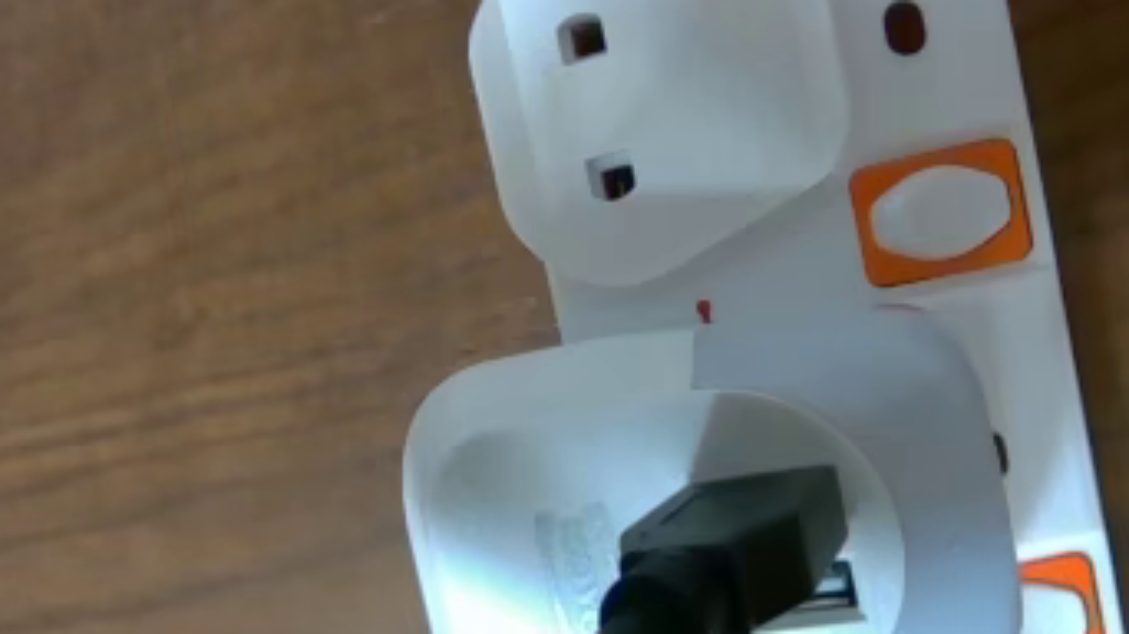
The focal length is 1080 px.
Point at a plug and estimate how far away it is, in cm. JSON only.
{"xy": [658, 74], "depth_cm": 13.8}
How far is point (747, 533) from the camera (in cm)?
8.4
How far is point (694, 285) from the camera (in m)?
0.141
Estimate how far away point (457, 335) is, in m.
0.184
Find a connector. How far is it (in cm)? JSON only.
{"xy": [731, 553], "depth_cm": 8.1}
